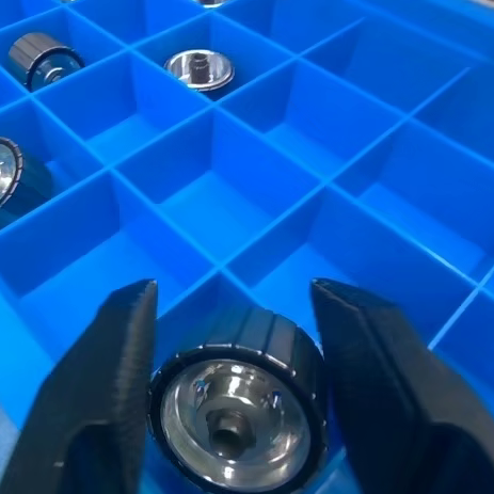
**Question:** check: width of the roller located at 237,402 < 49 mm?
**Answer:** Yep.

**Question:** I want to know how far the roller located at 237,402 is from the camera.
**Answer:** 8.2 cm from the camera.

